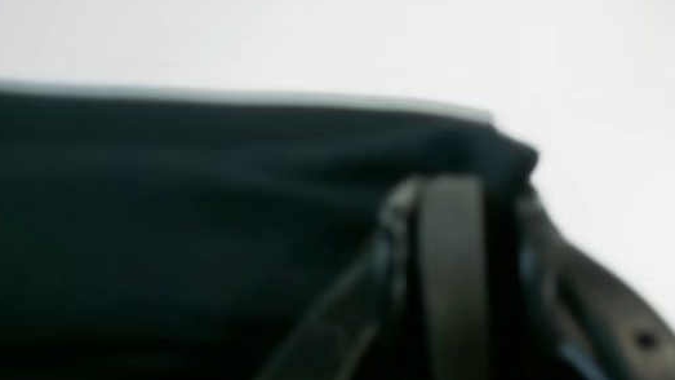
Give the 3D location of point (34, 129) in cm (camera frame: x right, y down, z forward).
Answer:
(-8.7, -1.6, 23.7)

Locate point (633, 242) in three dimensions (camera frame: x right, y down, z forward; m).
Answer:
(0.089, 0.015, 0.201)

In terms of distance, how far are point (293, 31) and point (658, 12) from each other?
132mm

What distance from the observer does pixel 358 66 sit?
0.256 metres

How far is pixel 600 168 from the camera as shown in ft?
0.714

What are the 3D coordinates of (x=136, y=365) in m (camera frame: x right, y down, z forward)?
(-0.049, 0.044, 0.185)

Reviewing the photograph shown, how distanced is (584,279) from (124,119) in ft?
0.570

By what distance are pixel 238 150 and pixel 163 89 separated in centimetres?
5.7

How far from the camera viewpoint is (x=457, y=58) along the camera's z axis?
252 mm

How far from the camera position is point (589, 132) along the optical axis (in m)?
0.226

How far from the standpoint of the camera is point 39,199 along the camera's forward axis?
0.709 feet

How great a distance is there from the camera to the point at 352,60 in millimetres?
258

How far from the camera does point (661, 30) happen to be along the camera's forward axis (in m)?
0.244

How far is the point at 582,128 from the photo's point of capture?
8.96 inches

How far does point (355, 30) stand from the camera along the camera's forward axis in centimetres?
26.6

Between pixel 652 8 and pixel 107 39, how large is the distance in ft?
0.637

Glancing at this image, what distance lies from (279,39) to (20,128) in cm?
8.7

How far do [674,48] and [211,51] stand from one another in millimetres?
162
